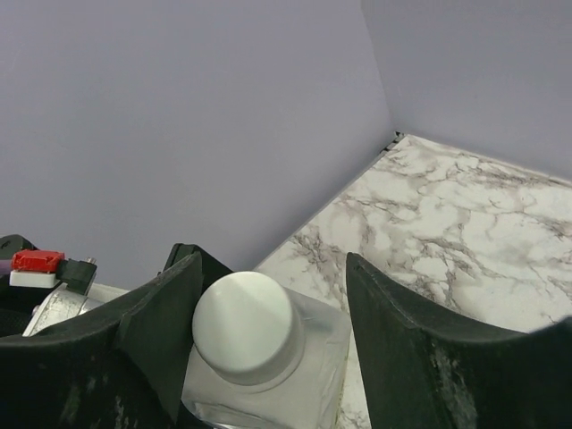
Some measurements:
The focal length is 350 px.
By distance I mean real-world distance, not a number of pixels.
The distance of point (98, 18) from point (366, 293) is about 20.3 inches.
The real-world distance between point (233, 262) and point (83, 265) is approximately 22.5 inches.
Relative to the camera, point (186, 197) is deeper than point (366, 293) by 20.0 inches.
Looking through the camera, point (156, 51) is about 19.7 inches away.
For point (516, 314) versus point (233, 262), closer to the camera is point (516, 314).
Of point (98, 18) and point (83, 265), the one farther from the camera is point (98, 18).
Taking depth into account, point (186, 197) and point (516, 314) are 21.3 inches apart.
